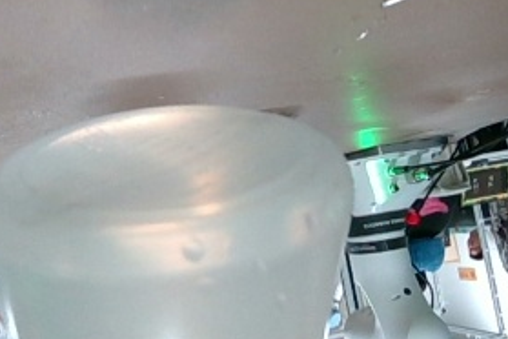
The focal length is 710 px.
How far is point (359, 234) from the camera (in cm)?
128.7
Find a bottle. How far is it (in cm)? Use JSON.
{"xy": [172, 294], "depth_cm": 10.4}
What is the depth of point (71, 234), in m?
0.10
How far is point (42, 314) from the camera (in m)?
0.11
